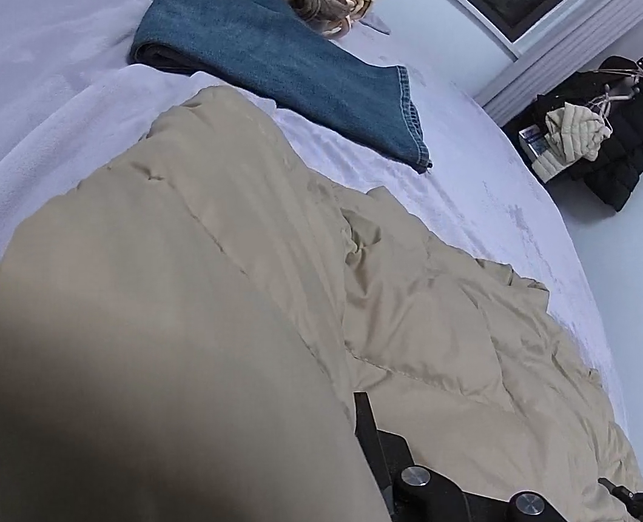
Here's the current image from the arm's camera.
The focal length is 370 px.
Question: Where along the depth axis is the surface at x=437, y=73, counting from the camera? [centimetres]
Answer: 115.3 cm

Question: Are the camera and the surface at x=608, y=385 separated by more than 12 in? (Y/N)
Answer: Y

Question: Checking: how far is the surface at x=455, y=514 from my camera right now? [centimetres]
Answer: 5.6 cm

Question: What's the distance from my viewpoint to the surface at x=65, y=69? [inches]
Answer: 9.4 in

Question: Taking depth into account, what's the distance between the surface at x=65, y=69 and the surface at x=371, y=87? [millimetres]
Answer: 440 mm

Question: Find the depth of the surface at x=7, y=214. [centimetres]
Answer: 15.4 cm

